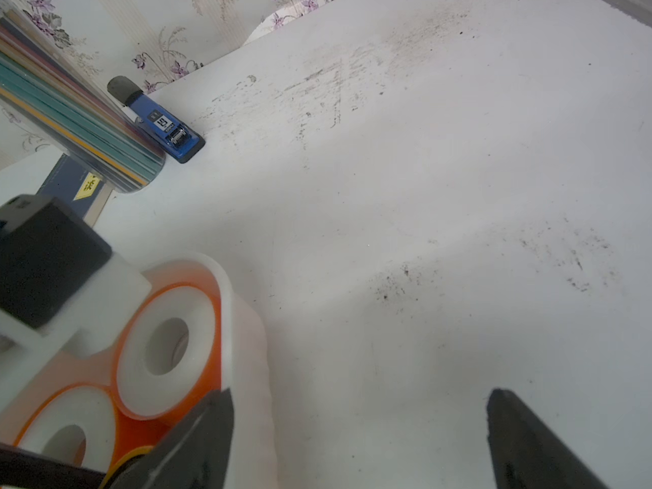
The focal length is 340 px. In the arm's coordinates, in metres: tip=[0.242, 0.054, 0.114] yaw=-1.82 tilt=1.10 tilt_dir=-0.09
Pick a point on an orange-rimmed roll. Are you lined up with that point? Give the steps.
Orange-rimmed roll: at (168, 347)
Spot straight below the gripper: (417, 439)
Gap right in the image ≈ -0.141 m
Gap up in the image ≈ 0.044 m
Image right, in the arm's axes = (cos(yaw), sin(yaw)) = (cos(-1.82), sin(-1.82)) = (-0.247, -0.969)
Image up, in the arm's axes = (-sin(yaw), cos(yaw)) = (0.969, -0.247)
Move = gap right × image right + gap up × image up = -0.141 × (-0.247, -0.969) + 0.044 × (0.969, -0.247) = (0.077, 0.126) m
Goal = tip + move = (0.242, 0.054) + (0.077, 0.126) = (0.319, 0.180) m
Distance to move = √(0.077² + 0.126²) = 0.148 m
Lined up (within 0.02 m)? 0.148 ≥ 0.02, so no
